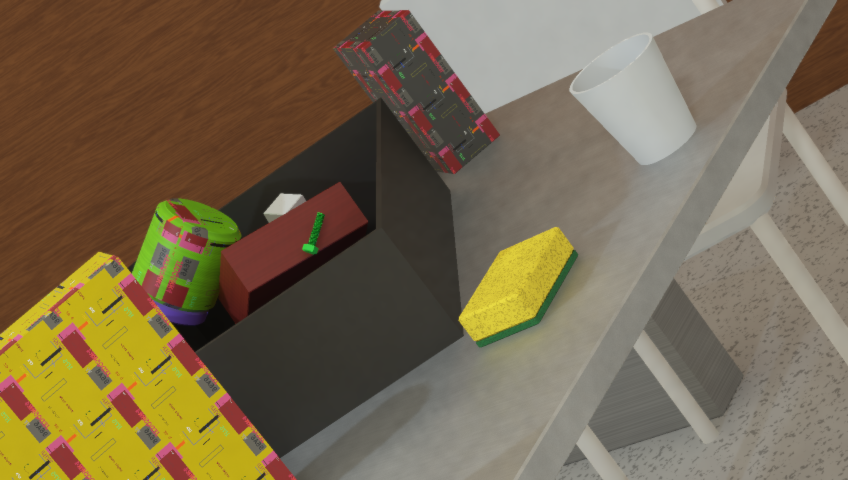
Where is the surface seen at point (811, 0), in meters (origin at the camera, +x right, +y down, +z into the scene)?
(0.358, -0.221, 2.215)

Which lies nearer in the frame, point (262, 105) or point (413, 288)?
point (413, 288)

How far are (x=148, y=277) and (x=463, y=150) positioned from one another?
0.366 meters

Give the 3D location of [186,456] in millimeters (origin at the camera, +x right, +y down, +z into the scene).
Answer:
(-167, 152, 1684)

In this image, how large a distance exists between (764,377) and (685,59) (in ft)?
4.998

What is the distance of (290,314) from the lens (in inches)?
79.75

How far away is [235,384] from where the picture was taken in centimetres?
204.6

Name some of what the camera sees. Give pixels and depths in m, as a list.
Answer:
- cup (636, 99): 2.063 m
- box (417, 88): 2.429 m

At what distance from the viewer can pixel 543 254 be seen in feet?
6.508

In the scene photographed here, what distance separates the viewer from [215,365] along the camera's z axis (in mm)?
2040

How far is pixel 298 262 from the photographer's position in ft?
7.338

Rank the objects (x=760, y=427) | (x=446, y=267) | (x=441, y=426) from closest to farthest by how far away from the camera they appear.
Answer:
(x=441, y=426), (x=446, y=267), (x=760, y=427)

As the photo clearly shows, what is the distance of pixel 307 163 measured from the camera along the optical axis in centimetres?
239.5

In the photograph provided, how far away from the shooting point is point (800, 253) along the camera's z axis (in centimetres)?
404.4

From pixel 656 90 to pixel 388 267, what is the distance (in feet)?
0.924

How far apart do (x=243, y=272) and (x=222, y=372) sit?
0.203 metres

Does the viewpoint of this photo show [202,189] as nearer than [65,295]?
No

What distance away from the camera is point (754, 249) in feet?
13.722
